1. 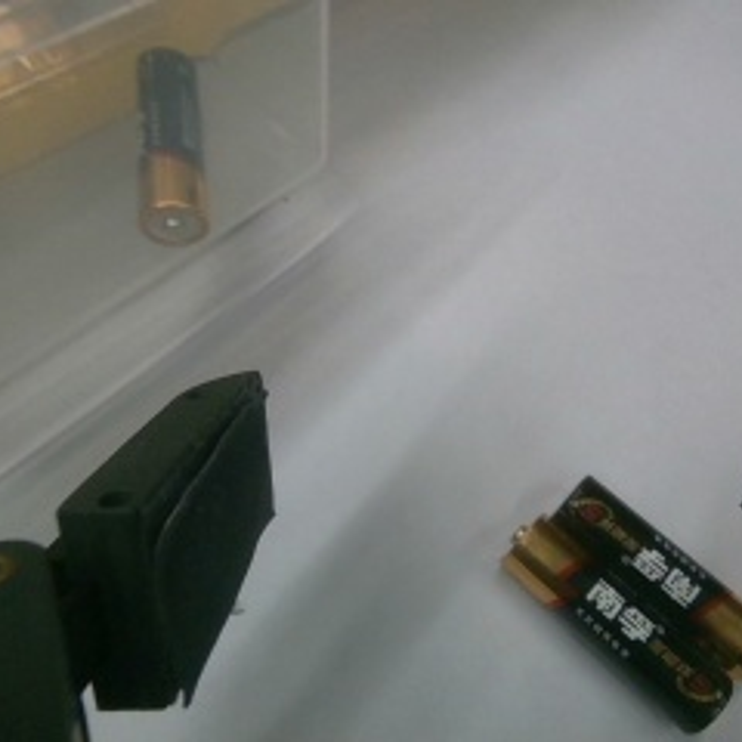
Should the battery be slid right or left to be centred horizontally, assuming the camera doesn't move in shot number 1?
right
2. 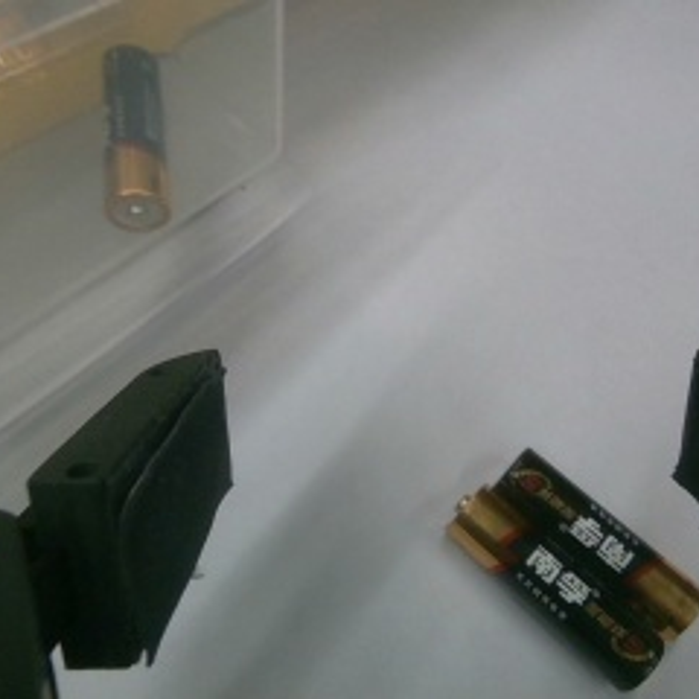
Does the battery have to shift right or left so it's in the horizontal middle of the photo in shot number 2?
right
